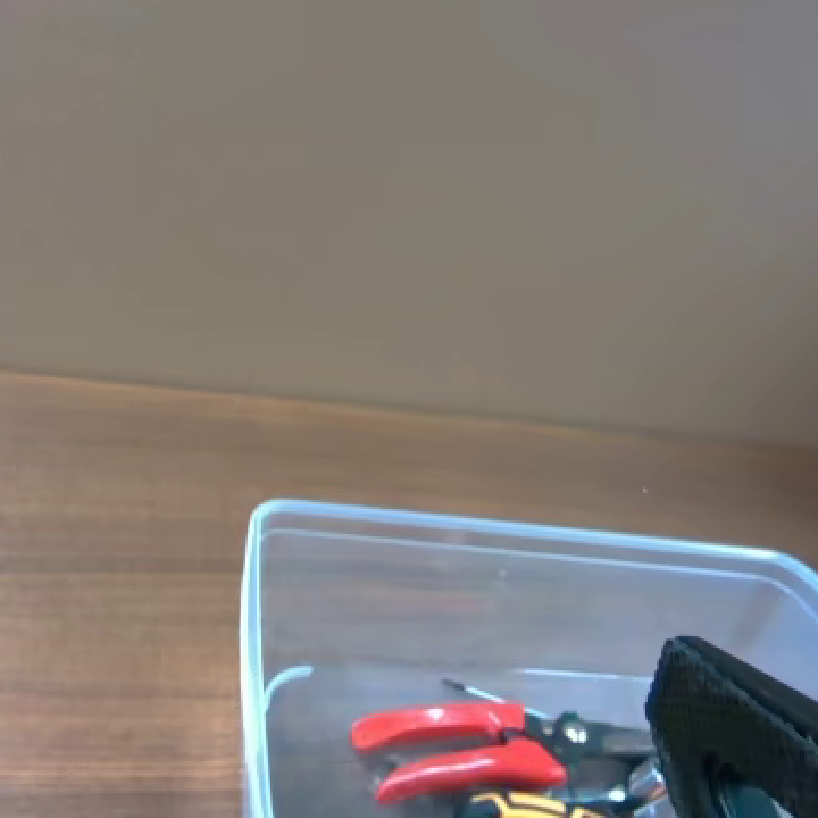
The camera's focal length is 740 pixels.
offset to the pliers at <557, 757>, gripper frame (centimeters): 12.0 to the right, 23.3 down, 17.3 forward
